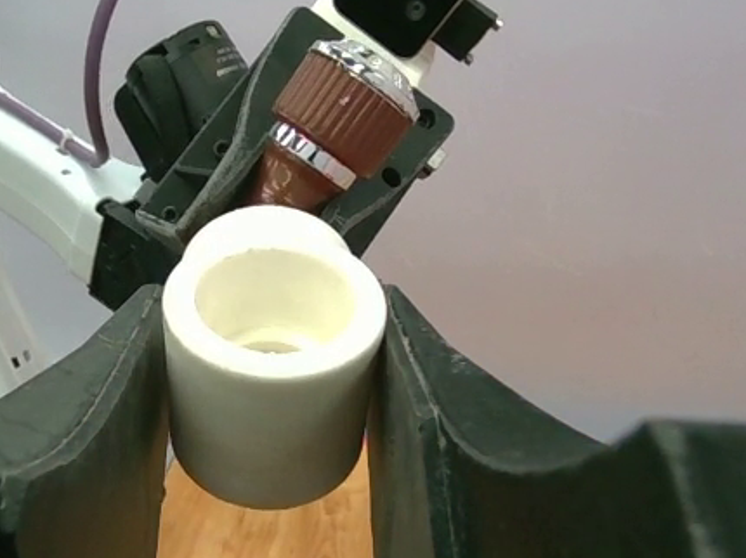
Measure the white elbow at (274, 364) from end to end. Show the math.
True size ~ 5.0 cm
Edge pixels: (274, 207), (274, 508)
Apparent size = 508 - 207 = 301 px
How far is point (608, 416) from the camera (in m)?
0.799
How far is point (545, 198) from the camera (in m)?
0.735
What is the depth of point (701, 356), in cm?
76.1
